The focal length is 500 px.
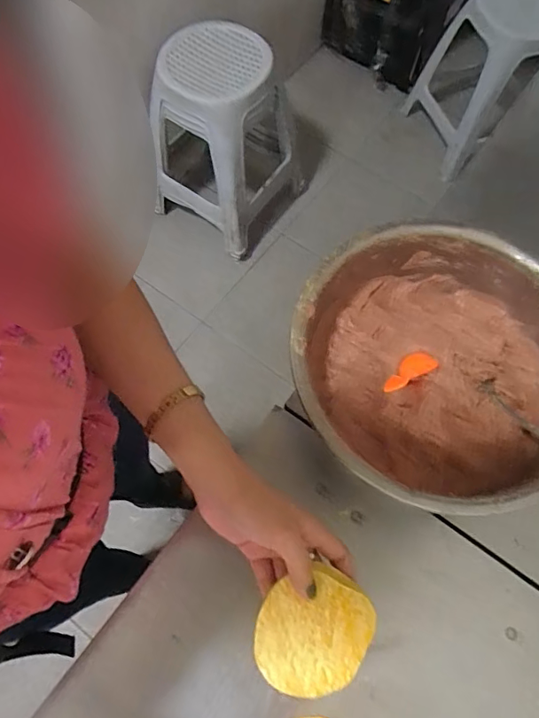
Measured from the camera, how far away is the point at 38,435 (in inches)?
9.42

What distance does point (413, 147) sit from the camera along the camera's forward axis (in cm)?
169.6

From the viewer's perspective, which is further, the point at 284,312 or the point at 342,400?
the point at 284,312

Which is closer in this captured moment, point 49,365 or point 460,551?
point 49,365

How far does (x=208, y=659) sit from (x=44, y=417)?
35.5cm

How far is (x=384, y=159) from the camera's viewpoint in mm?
1686

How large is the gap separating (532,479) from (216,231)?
1285 mm

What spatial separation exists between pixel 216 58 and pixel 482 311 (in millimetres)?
937

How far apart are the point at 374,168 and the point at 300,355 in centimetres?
141.4

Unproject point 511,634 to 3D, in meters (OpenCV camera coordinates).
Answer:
(0.232, 0.264, 0.480)

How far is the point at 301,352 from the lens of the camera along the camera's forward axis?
461mm

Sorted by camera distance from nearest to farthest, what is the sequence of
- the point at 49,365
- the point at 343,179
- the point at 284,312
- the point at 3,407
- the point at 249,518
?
the point at 3,407
the point at 49,365
the point at 249,518
the point at 284,312
the point at 343,179

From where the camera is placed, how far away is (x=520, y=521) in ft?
1.661

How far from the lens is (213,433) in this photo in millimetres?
374

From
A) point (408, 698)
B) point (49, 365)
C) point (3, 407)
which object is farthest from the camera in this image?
point (408, 698)

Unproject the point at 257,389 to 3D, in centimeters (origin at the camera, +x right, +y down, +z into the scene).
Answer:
(-3.3, 8.5, 139.3)

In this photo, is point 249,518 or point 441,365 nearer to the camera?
point 249,518

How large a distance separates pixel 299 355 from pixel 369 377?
0.084m

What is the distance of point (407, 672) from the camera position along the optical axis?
1.534 ft

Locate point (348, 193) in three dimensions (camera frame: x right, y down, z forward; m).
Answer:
(0.259, -0.540, 1.637)

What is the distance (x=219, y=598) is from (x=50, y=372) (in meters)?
0.358

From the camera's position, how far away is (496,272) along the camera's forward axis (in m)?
0.528

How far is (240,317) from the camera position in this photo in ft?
4.817
